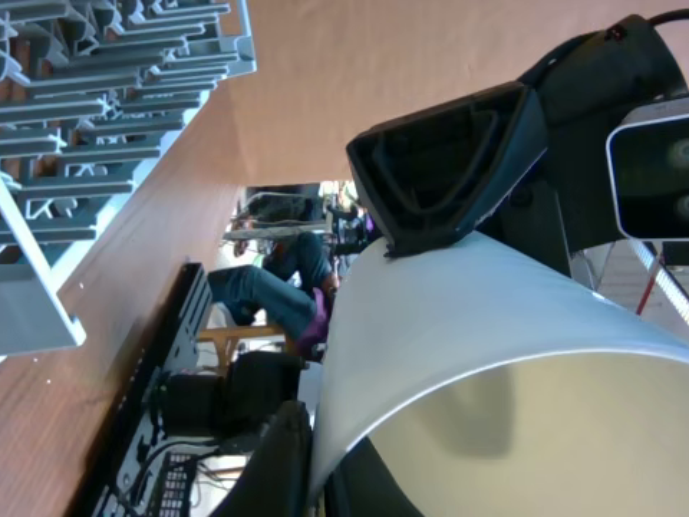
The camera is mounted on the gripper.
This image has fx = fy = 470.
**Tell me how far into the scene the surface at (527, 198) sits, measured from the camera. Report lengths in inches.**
Roughly 6.8 in.

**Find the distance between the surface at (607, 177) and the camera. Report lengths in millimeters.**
Somewhere near 186 mm.

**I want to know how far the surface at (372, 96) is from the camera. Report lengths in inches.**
It's 33.1 in away.

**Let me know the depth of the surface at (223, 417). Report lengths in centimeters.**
It's 43.9 cm away.

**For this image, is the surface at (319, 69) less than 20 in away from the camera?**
no

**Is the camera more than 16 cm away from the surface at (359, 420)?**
no

